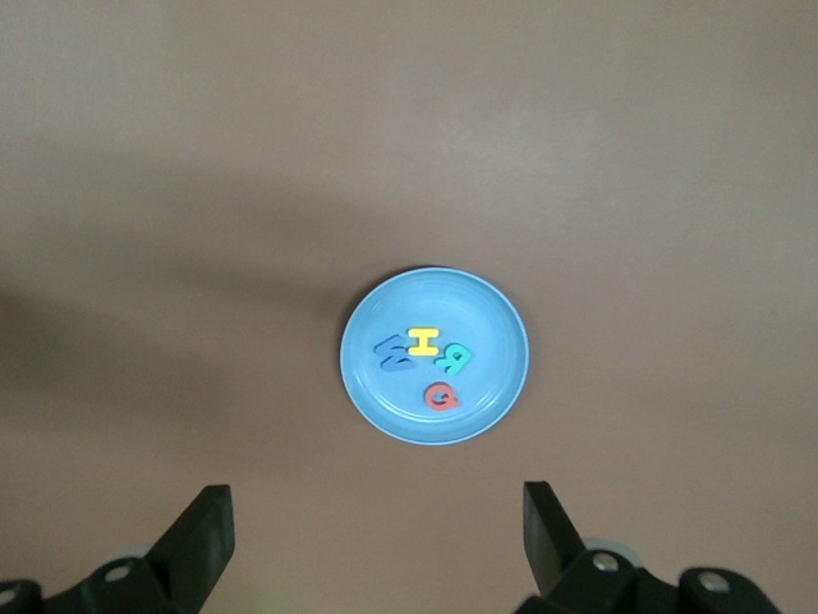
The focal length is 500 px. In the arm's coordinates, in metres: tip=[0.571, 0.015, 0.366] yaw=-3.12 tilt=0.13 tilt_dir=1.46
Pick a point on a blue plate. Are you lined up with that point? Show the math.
Blue plate: pixel (432, 344)
Going straight down, the gripper lands at: (403, 283)
Offset right in the picture ~ 0.031 m
Offset up in the picture ~ -0.069 m
Picture right, in the arm's axes = (cos(yaw), sin(yaw)) = (cos(-3.12), sin(-3.12)) = (-1.000, -0.022)
Picture up, in the arm's axes = (-sin(yaw), cos(yaw)) = (0.022, -1.000)
Move = offset right * picture right + offset up * picture up = 0.031 * (-1.000, -0.022) + (-0.069) * (0.022, -1.000) = (-0.033, 0.068) m
Goal = tip + move = (0.571, 0.015) + (-0.033, 0.068) = (0.538, 0.083) m
Distance to move = sqrt((-0.033)**2 + 0.068**2) = 0.076 m
Lined up (within 0.02 m)? 0.076 >= 0.02, so no
